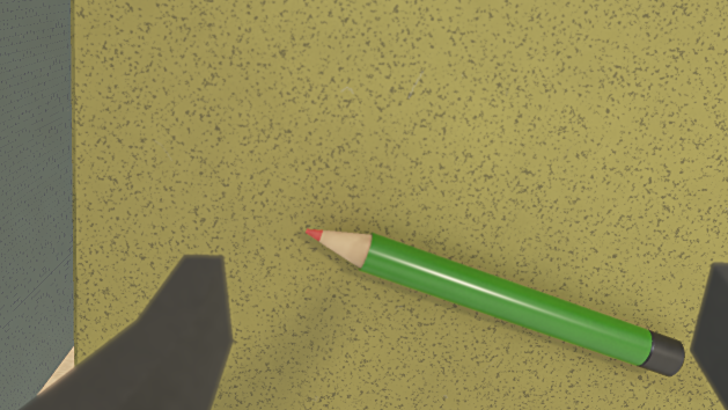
In this image, the depth of the marker seen at column 506, row 300 is roughly 22.9 cm.
The direct distance between the marker seen at column 506, row 300 and the point at column 24, row 273 works out to 84.1 cm.
Between the point at column 530, row 370 and the point at column 572, row 77, the lens is nearest to the point at column 572, row 77.
The camera is separated from the point at column 24, row 273 by 91.1 cm.
The scene depth at the point at column 541, row 238 is 23.6 cm.
